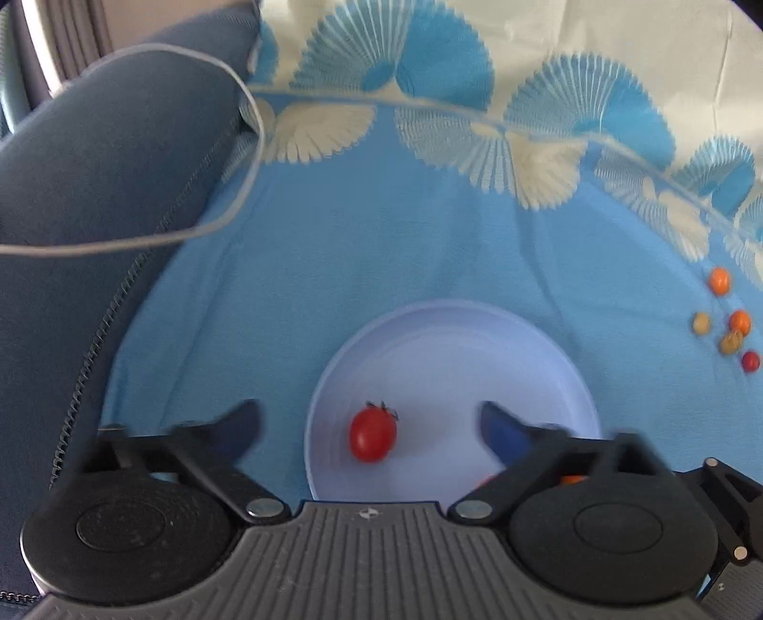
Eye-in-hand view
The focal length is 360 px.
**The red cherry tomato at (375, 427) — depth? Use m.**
about 0.193 meters

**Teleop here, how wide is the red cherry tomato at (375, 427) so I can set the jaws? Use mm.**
about 27 millimeters

